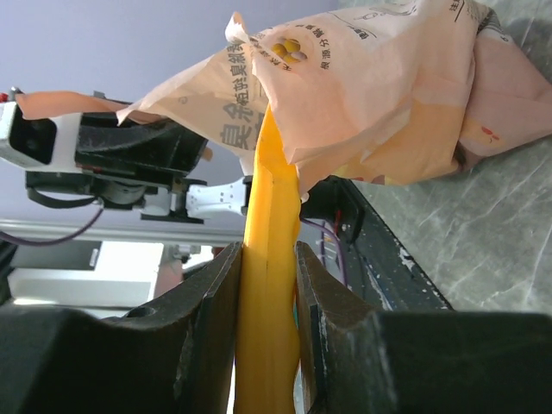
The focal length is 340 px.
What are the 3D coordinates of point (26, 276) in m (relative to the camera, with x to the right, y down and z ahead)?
(-2.306, 0.641, 3.016)

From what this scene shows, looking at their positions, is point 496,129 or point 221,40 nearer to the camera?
point 496,129

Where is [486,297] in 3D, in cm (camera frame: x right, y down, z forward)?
(14.8, 6.7, 24.3)

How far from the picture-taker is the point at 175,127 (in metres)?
0.288

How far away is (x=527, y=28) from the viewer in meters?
0.226

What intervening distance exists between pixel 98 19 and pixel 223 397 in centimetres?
76.7

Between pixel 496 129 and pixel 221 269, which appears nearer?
pixel 221 269

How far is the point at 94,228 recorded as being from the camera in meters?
0.788

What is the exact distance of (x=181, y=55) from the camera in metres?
0.692

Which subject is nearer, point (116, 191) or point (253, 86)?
point (253, 86)

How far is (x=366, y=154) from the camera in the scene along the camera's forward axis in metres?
0.240

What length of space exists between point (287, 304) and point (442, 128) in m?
0.165

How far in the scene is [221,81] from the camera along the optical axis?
22.7 cm

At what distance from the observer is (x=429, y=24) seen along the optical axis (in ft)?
0.637

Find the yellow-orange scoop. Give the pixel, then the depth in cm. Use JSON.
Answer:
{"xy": [272, 216], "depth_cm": 14.2}

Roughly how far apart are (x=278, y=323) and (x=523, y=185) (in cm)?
19.7

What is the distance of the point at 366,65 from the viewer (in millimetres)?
178

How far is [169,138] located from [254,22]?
1.626 ft
